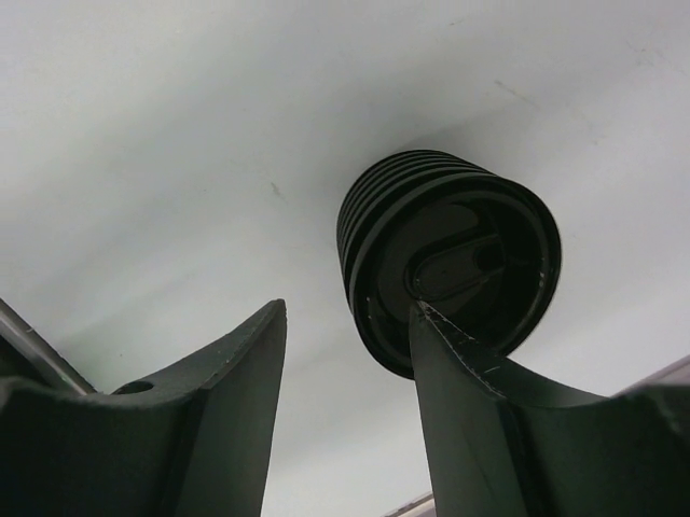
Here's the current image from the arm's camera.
The distance from the camera to point 177,228 comes out to 23.2 cm.
Point 412,151 sits 22.8 cm from the camera.
From the lens, point 98,341 is about 24.9 cm away.
The vector from point 657,81 to point 177,228 has a length of 28.6 cm.
